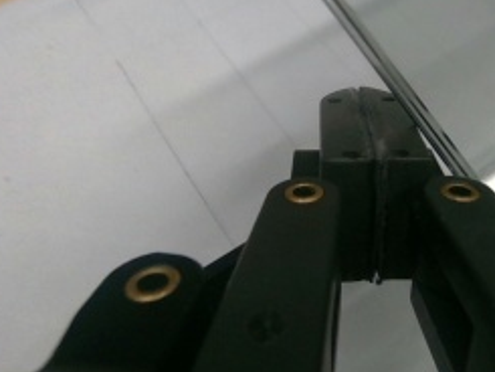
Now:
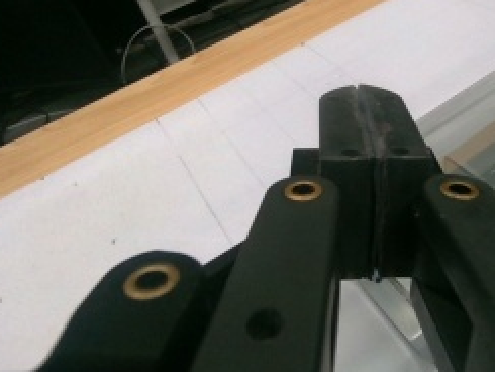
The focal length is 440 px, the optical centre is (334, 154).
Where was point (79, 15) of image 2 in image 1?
out of view
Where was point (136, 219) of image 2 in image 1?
[39, 193]
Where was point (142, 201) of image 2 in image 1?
[49, 153]
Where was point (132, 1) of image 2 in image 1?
out of view
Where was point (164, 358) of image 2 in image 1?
on the gripper
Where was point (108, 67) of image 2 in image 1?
out of view
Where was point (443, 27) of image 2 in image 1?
out of view
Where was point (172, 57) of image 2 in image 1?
out of view
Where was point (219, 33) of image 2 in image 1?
out of view
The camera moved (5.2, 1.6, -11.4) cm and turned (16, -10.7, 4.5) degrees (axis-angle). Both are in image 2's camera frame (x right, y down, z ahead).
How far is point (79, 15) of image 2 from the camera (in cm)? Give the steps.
Same point in image 1: out of view, so can't triangulate
Depth ≈ 133.4 cm
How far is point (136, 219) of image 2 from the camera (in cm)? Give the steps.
Same point in image 1: (39, 193)
Lens distortion: small
With the camera's turn undone = (39, 193) rotated by (-16, 10.7, -4.5) degrees = (139, 333)
Parallax in y = 333 − 219 = 114 px
Pixels from centre = 333 − 154 = 179 px
Depth = (focal length × move down − pixels from centre × move ahead) ÷ parallax = (440 × 1.6 − 179 × (-11.4)) ÷ 114 = (704 − (-2040.6)) ÷ 114 = 2744.6 ÷ 114 = 24.1 cm
